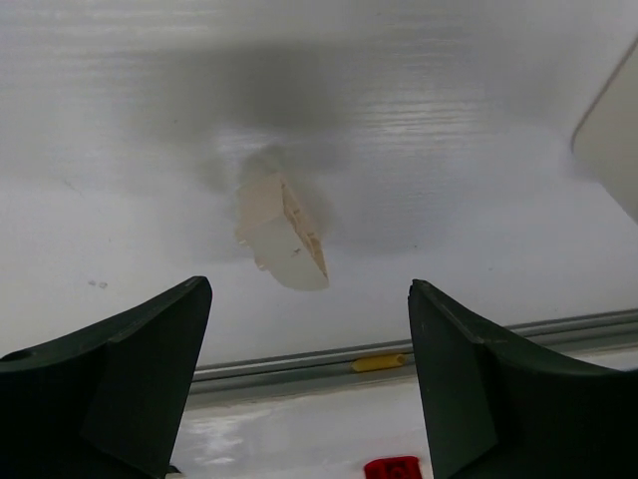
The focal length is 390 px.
distance pixel [524, 192] and pixel [533, 263]
Use cm.
6.0
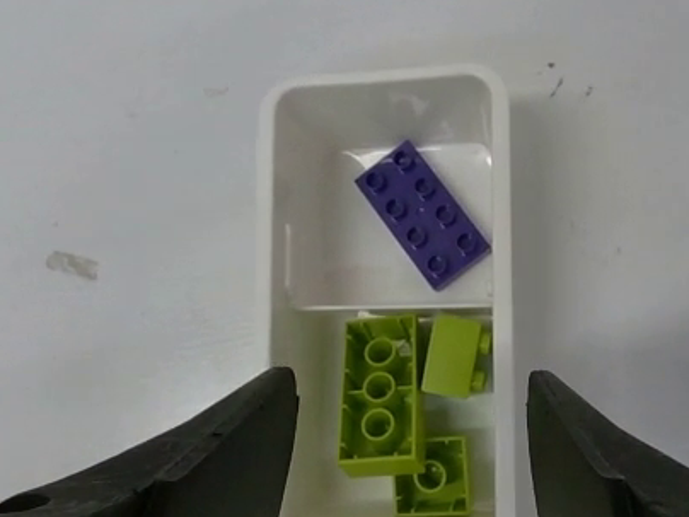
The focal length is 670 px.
distance pixel [524, 118] and pixel [113, 360]
Use cm.
23.3
